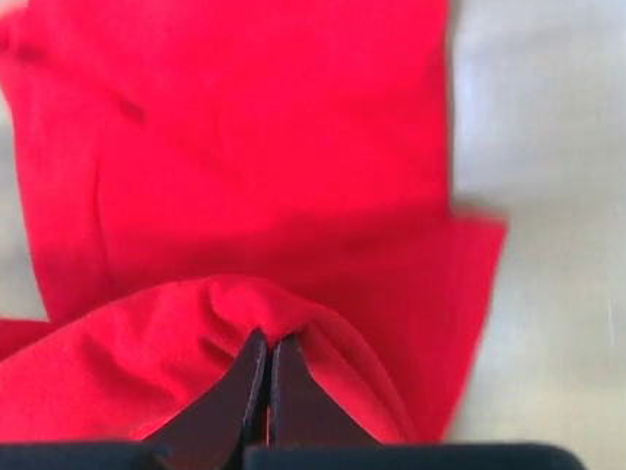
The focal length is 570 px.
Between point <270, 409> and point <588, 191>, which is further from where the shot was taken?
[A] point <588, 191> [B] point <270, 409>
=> [A] point <588, 191>
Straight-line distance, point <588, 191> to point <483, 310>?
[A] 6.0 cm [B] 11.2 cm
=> [A] 6.0 cm
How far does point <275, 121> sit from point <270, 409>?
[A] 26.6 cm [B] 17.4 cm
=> [B] 17.4 cm
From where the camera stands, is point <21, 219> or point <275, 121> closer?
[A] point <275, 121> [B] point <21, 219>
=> [A] point <275, 121>
